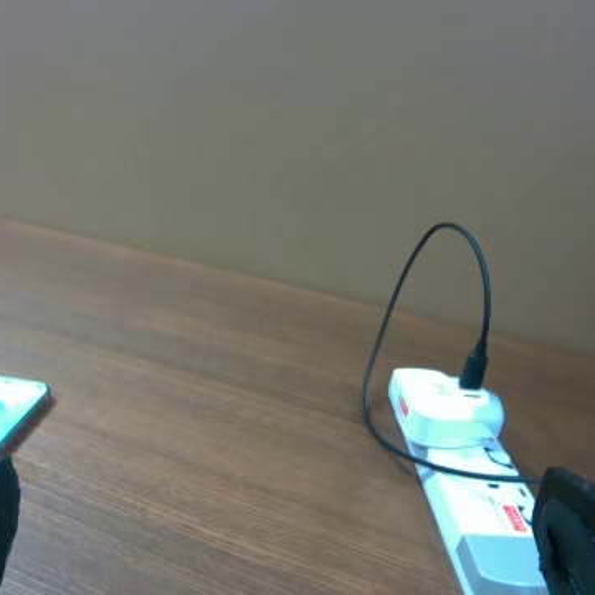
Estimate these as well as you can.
| fingertip advance needed to reach the white power strip | 8.5 inches |
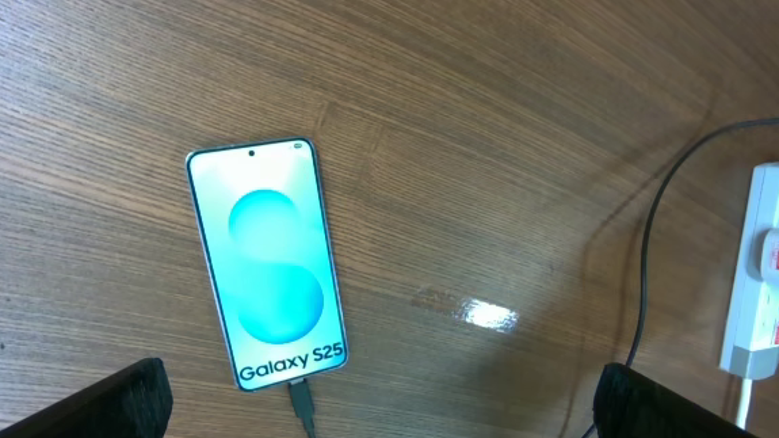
| fingertip advance needed to reach the phone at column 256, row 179 | 6.4 inches |
